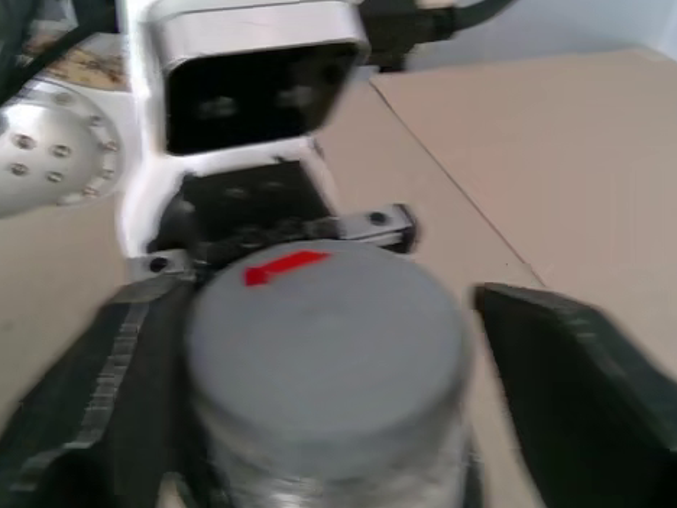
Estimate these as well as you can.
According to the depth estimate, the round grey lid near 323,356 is 0.089m from the camera.
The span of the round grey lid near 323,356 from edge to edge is 0.044m.
